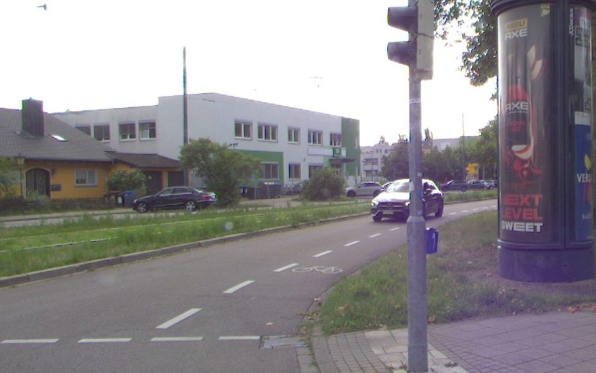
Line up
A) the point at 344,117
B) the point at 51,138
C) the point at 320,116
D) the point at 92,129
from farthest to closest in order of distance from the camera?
the point at 344,117 > the point at 320,116 > the point at 92,129 > the point at 51,138

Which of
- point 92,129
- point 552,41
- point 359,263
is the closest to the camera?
point 552,41

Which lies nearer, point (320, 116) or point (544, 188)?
point (544, 188)

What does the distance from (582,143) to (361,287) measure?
3.98 meters

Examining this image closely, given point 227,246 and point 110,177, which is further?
point 110,177

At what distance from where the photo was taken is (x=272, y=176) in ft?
218

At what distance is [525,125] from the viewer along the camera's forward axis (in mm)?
8932

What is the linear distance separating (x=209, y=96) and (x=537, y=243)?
5223 cm

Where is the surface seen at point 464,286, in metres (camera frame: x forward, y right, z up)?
(8.34, 2.28, -1.33)

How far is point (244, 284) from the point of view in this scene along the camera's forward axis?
32.1 feet

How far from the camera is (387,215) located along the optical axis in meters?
21.6

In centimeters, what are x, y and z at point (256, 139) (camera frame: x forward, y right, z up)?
(6399, -387, 447)

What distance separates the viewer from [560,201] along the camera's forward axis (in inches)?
338

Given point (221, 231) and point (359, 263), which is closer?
point (359, 263)

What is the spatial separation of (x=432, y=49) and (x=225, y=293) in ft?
17.2

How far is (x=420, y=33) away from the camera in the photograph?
15.5 ft

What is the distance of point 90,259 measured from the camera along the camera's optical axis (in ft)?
39.5

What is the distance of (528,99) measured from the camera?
8859 mm

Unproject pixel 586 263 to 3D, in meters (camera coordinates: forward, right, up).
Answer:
(8.66, 4.24, -1.10)

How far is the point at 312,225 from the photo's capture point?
20.4 m

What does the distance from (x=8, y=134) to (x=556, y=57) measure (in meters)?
46.9

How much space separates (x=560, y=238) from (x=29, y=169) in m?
44.6

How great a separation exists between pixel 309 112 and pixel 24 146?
1269 inches
